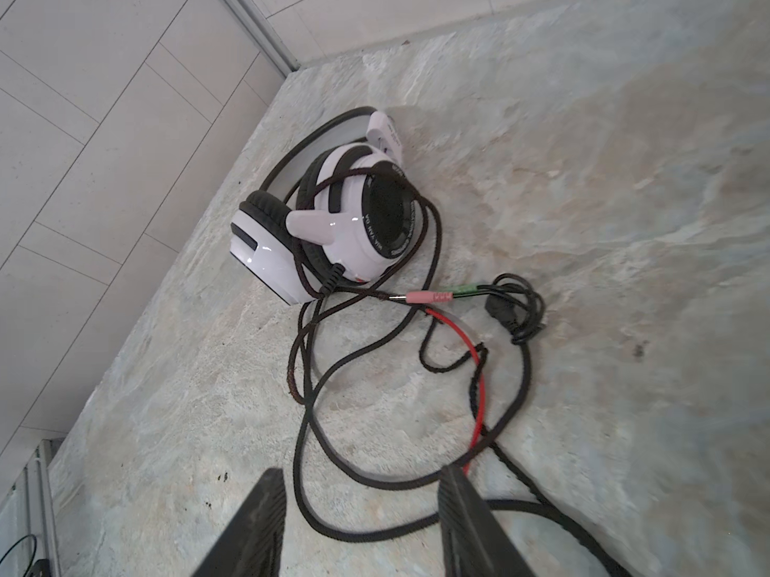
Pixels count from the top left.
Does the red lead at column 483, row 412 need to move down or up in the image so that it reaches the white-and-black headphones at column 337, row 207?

Up.

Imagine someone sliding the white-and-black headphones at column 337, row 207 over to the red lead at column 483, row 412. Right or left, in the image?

Right.

